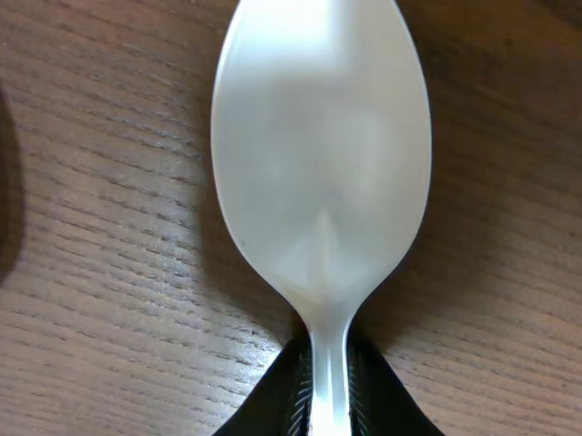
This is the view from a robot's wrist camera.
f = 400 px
Prompt: The spot at pixel (x=163, y=412) closer than the spot at pixel (x=163, y=19)? Write 1 for yes and 0 for no.
Response: 0

Prompt: The spot at pixel (x=302, y=302) closer than the spot at pixel (x=281, y=401)? Write 1 for yes and 0 for no.
Response: 0

Prompt: Tell me the distance between the spot at pixel (x=302, y=302) and the spot at pixel (x=78, y=85). Reply in plain English.
Response: About 62 millimeters.

Prompt: What is the depth value of the spot at pixel (x=508, y=76)? Reply in plain English.
Response: It's 71 millimeters away.

Prompt: Estimate the distance from the camera to the spot at pixel (x=552, y=257). Reply in plain English.
Response: That's 83 millimeters.

